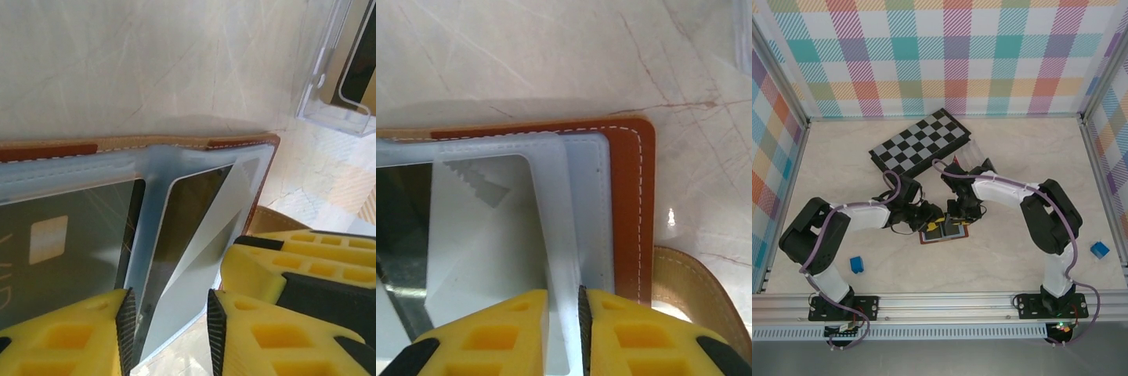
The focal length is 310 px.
the dark card near (190, 223) depth (from camera) (m):
0.109
side offset the dark card near (190, 223) (m; positive means right):
0.007
measured depth of the pocket near (148, 234) (m):
0.096
the pocket near (148, 234) left-right offset (m; positive means right):
-0.007
